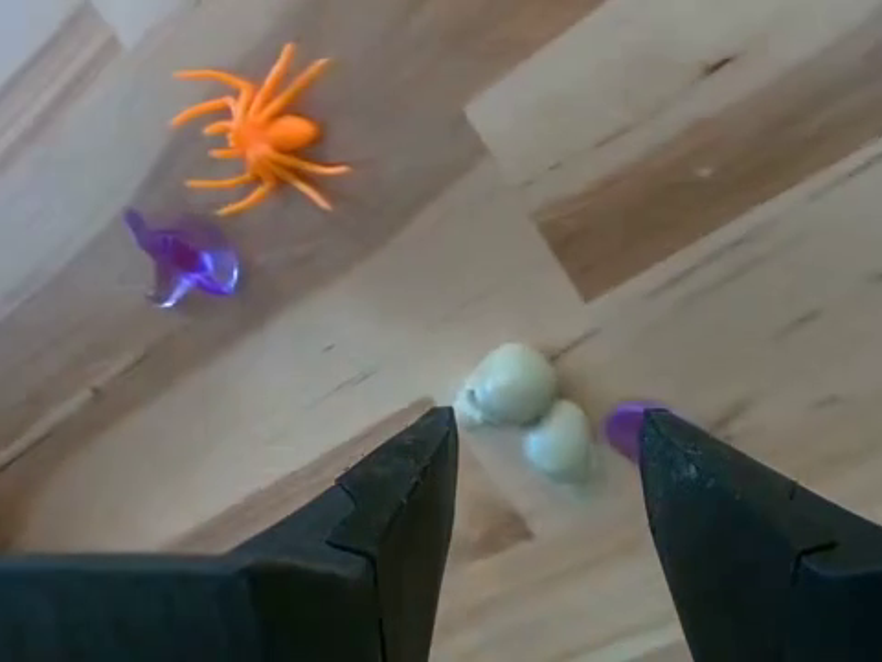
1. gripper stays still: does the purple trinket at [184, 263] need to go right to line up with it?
Yep.
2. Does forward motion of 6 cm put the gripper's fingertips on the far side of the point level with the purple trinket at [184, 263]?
Yep.
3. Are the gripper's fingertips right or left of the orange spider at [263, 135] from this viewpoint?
right
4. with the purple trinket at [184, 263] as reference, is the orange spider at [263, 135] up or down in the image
up
